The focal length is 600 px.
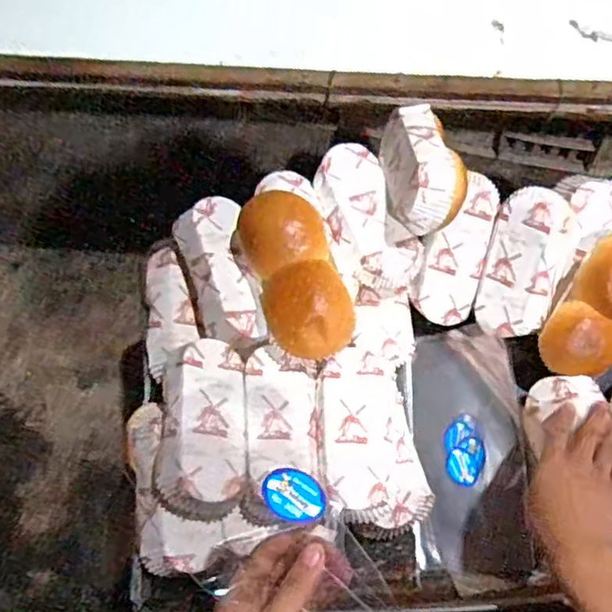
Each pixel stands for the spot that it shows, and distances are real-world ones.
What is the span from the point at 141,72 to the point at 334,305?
454 millimetres

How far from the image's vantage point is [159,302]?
1.909 ft

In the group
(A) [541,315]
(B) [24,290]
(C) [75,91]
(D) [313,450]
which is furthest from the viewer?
(B) [24,290]

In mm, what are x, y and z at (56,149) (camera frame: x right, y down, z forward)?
(-294, -184, 807)

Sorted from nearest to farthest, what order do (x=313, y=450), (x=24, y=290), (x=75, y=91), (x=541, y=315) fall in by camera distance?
1. (x=313, y=450)
2. (x=541, y=315)
3. (x=75, y=91)
4. (x=24, y=290)

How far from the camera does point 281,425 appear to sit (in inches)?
20.12

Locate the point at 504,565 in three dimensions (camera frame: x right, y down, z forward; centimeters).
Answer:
(18.5, 24.3, 52.4)

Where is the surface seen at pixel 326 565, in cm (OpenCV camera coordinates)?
(1.2, 15.0, 33.6)

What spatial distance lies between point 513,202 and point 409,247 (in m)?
0.103

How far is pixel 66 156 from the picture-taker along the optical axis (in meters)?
0.822

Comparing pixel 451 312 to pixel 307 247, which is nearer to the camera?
pixel 307 247

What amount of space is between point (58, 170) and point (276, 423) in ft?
1.625

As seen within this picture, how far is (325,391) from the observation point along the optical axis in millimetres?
519

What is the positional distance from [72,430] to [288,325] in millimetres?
432

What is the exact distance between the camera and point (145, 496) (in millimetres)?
510

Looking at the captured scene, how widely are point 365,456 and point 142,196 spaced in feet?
1.881

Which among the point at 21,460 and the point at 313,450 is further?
the point at 21,460

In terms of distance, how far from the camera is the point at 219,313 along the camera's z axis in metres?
0.544

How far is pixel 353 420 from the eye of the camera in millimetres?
502

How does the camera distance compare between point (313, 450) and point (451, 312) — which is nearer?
point (313, 450)

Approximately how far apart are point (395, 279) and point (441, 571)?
27.7 centimetres

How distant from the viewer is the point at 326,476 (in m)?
0.486

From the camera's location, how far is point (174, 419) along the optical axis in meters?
0.500
